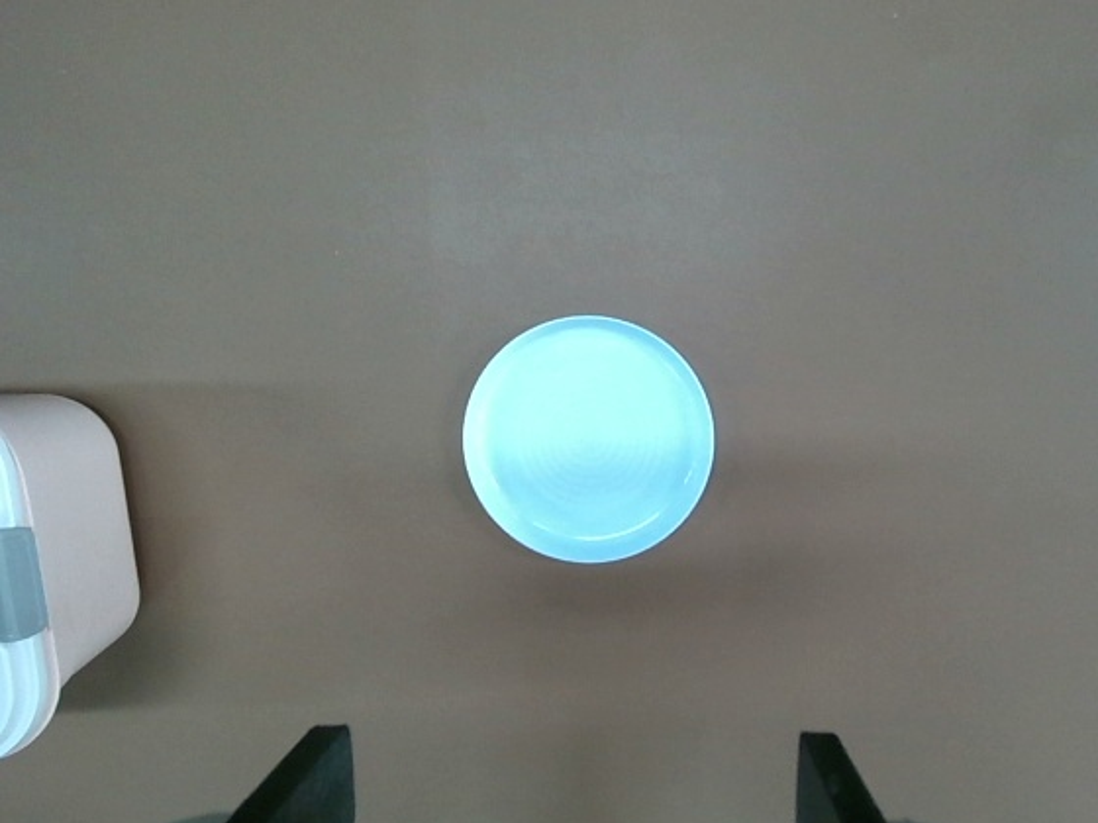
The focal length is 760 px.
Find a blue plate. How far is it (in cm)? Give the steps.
Position in the image: (587, 439)
Edge pixels: (463, 439), (714, 439)
Size in the image = 714 - 463 = 251 px
True size: about 18.6 cm
Depth = focal length * true size / size in the image = 760 * 18.6 / 251 = 56.3 cm
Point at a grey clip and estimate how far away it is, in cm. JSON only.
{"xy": [20, 586], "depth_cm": 42.9}
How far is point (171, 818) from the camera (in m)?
0.633
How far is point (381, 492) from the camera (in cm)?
58.1
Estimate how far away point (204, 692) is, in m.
0.611
